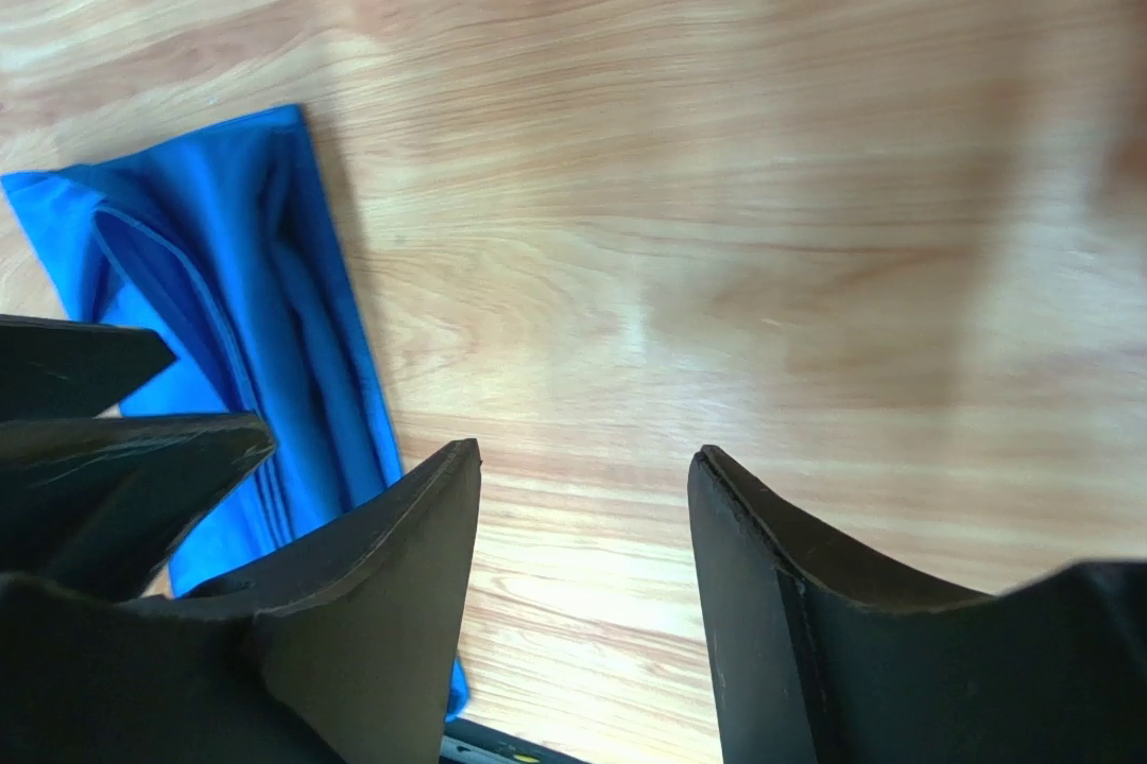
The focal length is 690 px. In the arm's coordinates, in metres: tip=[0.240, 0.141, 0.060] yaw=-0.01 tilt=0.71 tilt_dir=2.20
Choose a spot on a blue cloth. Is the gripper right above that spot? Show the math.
Blue cloth: at (178, 231)
Where the gripper would land: (661, 391)
Offset right in the picture ≈ -0.183 m
Offset up in the picture ≈ 0.037 m
Picture right, in the arm's axes = (cos(yaw), sin(yaw)) = (cos(-0.01), sin(-0.01)) = (1.000, -0.010)
Picture up, in the arm's axes = (-sin(yaw), cos(yaw)) = (0.010, 1.000)
Move = offset right · picture right + offset up · picture up = -0.183 · (1.000, -0.010) + 0.037 · (0.010, 1.000) = (-0.183, 0.039) m
New position = tip + move = (0.240, 0.141) + (-0.183, 0.039) = (0.057, 0.180) m
Distance to move = √((-0.183)² + 0.039²) = 0.187 m
Lined up (within 0.02 m)? 0.187 ≥ 0.02, so no
